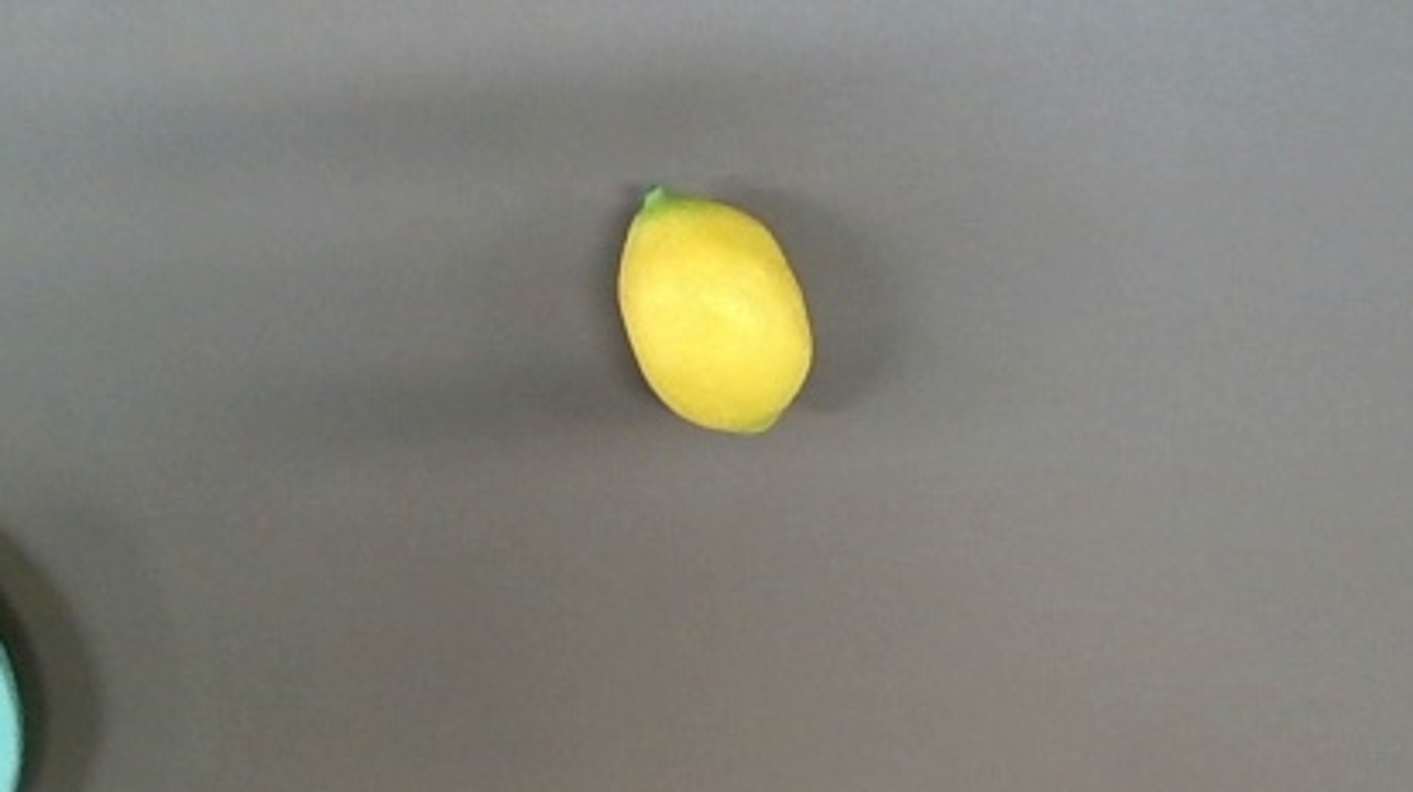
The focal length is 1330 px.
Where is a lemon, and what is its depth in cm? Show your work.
Pixel: (711, 300)
Endpoints: (690, 421), (739, 210)
Apparent size = sqrt((739 - 690)^2 + (421 - 210)^2) = 217 px
True size: about 7.5 cm
Depth = focal length * true size / apparent size = 1330 * 7.5 / 217 = 46.0 cm
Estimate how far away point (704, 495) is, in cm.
51.6
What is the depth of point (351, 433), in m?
0.510
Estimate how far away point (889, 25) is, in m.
0.460
